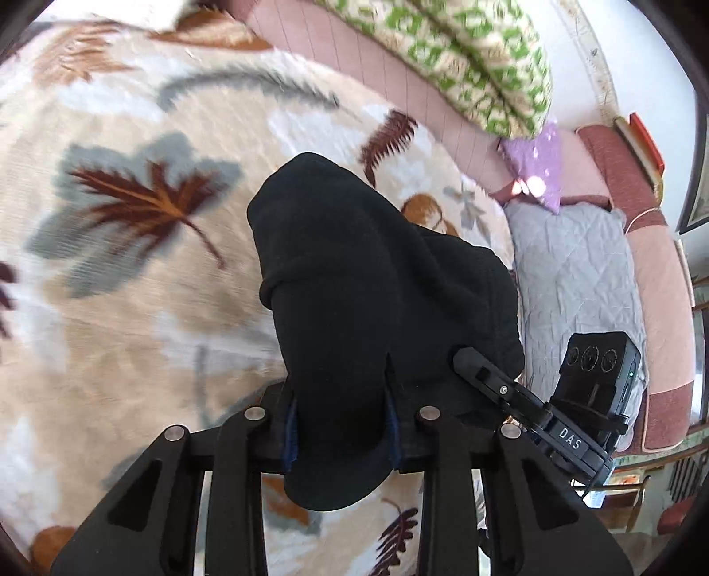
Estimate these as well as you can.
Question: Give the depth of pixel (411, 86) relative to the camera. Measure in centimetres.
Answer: About 33.4 centimetres from the camera.

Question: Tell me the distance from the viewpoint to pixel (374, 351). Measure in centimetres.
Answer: The depth is 8.8 centimetres.

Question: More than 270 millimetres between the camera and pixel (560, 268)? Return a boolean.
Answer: true

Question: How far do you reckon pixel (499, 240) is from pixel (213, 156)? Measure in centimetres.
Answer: I'd say 55.4 centimetres.

